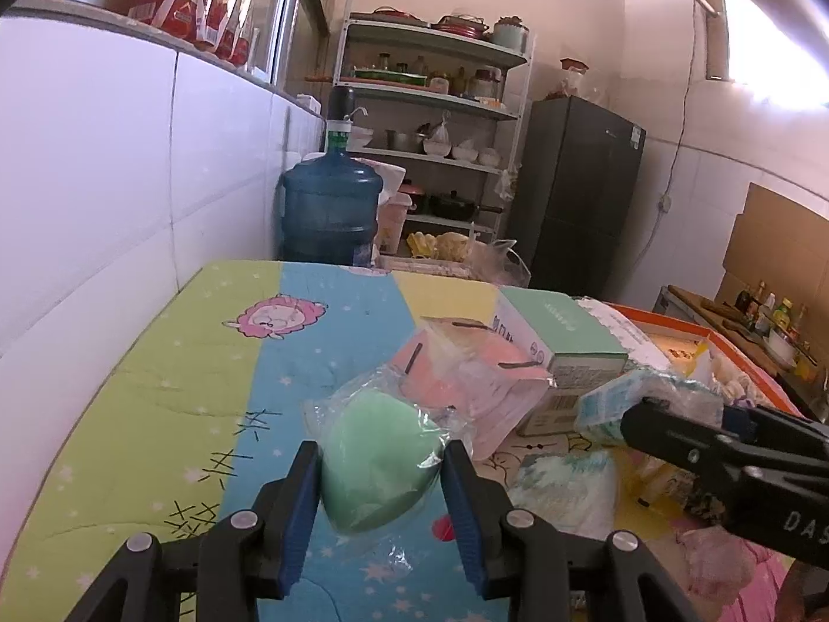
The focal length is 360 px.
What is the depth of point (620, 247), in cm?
190.1
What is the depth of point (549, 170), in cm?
160.5
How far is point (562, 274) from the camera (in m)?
1.868
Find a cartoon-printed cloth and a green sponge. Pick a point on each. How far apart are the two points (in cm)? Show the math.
Cartoon-printed cloth: pixel (196, 420), depth ≈ 19.8 cm
Green sponge: pixel (375, 446), depth ≈ 10.9 cm
Offset in the image plane ≈ 11.2 cm
Depth offset = 19.8 - 10.9 = 8.9 cm
Straight-line distance = √(offset in the image plane² + depth offset²) = √(11.2² + 8.9²) = 14.3 cm
